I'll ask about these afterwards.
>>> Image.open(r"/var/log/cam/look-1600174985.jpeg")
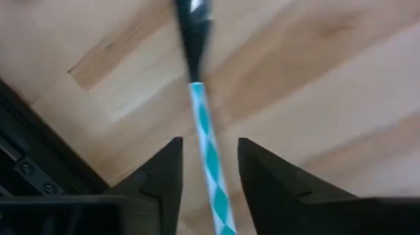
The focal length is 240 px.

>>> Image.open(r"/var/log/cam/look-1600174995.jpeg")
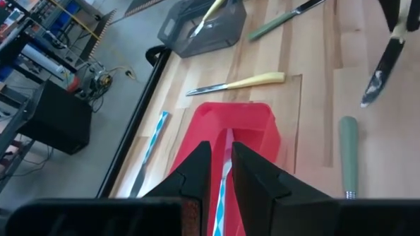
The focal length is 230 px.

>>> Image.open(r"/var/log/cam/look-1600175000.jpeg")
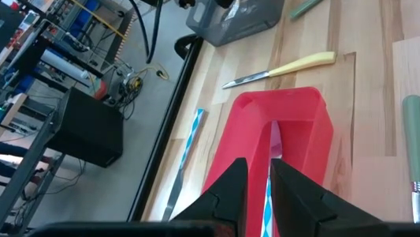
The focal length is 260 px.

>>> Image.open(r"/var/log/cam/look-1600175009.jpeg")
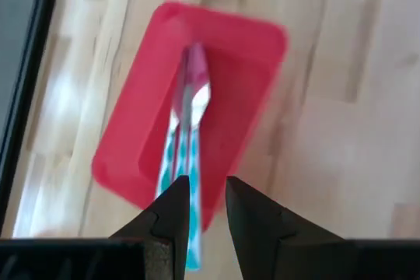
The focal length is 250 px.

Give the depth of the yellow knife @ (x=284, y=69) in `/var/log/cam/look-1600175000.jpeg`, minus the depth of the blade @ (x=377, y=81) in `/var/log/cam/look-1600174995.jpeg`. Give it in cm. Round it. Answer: 12cm
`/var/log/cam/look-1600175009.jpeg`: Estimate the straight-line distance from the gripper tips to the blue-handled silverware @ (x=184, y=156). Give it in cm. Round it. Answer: 12cm
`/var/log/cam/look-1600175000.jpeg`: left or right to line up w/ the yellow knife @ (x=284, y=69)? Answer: right
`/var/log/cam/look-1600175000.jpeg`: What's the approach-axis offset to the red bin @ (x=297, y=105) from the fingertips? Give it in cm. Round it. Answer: 22cm
